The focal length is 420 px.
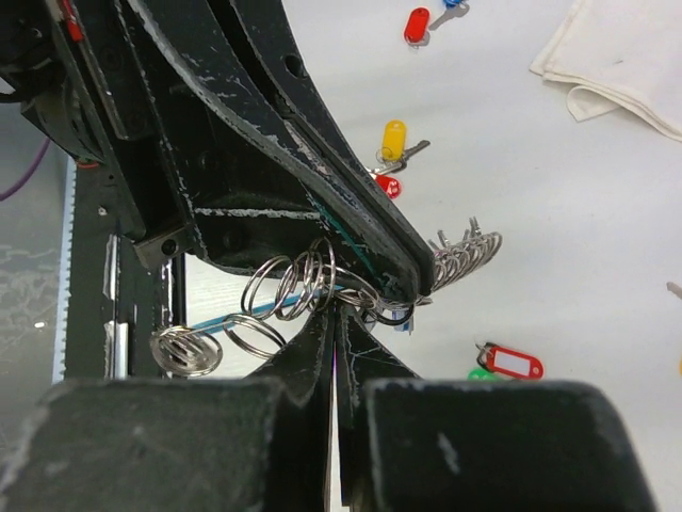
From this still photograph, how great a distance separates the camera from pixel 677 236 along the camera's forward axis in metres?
0.375

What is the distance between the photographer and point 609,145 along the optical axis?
1.333 ft

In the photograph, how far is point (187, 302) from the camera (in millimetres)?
419

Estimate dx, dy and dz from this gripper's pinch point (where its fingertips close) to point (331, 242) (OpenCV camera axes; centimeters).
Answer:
(-0.1, -2.1, -2.3)

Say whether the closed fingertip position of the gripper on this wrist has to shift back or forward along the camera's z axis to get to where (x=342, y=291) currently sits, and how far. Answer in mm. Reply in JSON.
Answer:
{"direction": "back", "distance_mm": 18}

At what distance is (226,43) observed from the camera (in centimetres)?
11.7

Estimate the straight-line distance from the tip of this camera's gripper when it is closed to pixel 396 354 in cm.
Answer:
24.5

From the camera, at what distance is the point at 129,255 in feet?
1.439

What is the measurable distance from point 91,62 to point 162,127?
0.078ft

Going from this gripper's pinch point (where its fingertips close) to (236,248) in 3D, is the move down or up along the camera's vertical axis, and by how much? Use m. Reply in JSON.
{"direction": "up", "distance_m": 0.020}

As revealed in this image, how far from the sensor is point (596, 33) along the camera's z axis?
1.415 feet

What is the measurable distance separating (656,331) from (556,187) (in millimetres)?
153

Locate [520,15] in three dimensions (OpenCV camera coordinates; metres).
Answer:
(0.201, -0.271, 0.461)

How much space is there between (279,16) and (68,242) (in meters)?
0.431

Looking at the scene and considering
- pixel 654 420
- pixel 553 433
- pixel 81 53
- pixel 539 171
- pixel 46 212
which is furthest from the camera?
pixel 46 212

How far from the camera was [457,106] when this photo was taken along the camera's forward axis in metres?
0.441

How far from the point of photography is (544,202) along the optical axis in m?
0.400

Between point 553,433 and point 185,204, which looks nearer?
point 553,433

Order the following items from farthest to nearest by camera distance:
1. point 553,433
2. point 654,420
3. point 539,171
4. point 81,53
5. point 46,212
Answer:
point 46,212 → point 539,171 → point 654,420 → point 81,53 → point 553,433

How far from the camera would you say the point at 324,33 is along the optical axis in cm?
49.2

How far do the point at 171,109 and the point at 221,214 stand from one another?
36 mm

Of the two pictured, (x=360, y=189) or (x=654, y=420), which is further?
(x=654, y=420)

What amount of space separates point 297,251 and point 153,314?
33.5 centimetres

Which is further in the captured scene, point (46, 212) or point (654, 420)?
point (46, 212)

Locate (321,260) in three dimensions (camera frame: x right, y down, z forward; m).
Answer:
(-0.006, 0.001, 0.131)

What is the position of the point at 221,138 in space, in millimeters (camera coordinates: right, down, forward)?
(-39, -39, 135)

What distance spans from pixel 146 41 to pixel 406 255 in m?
0.094
